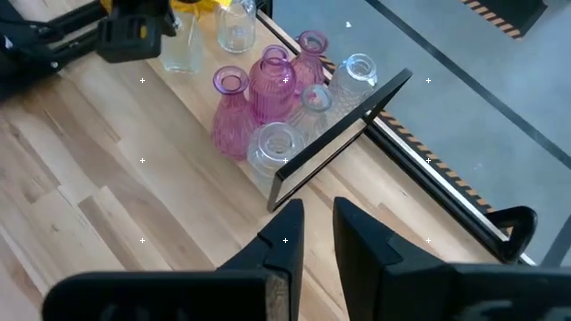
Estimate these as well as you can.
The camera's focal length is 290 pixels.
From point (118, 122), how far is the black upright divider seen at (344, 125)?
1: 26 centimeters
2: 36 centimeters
2

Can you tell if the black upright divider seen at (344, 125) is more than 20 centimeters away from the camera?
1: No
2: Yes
2

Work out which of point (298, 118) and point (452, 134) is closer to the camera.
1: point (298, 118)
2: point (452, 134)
1

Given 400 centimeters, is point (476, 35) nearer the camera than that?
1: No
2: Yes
2

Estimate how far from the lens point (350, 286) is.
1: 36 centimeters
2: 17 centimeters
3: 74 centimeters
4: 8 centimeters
4

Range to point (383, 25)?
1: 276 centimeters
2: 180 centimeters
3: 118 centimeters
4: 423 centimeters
2

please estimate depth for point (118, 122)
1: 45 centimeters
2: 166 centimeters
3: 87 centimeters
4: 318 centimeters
1

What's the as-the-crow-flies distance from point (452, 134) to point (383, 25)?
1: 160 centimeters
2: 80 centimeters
2

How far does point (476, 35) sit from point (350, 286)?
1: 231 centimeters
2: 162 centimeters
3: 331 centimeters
1

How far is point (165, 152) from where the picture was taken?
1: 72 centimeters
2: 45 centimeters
2

